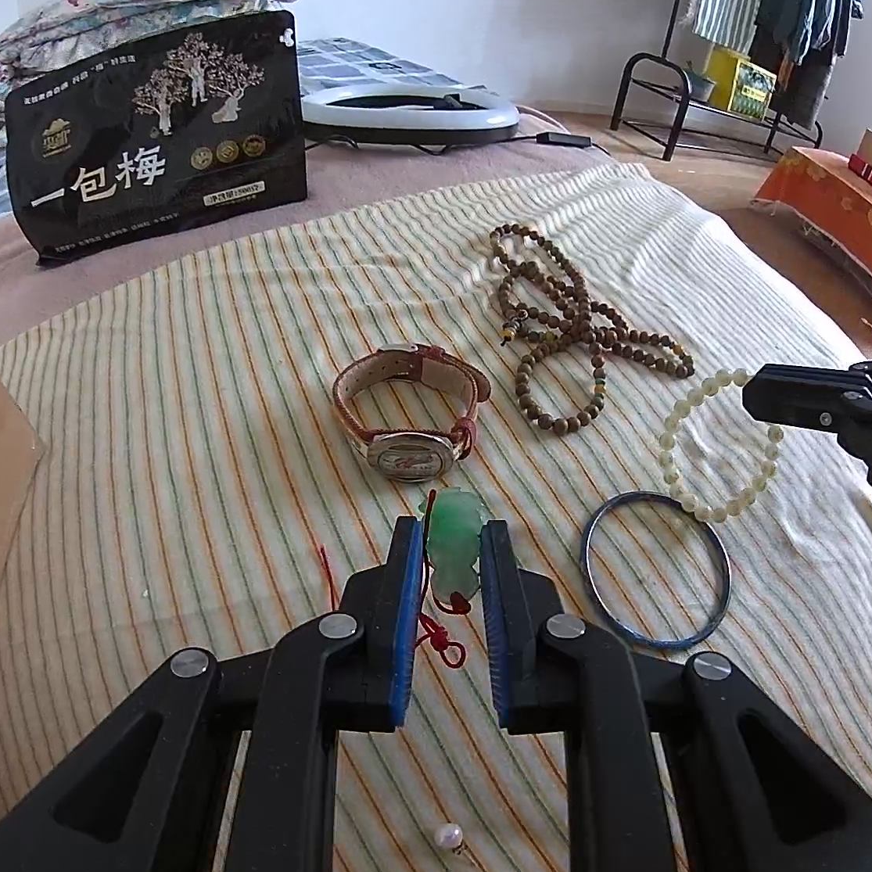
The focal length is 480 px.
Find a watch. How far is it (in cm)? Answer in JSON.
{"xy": [408, 456], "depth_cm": 17.9}
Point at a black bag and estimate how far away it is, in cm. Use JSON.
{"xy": [174, 131], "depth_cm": 26.1}
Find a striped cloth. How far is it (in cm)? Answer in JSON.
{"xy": [200, 466], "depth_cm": 17.8}
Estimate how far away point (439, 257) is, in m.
0.285
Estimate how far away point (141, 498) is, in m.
0.165
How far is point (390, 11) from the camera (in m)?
1.186
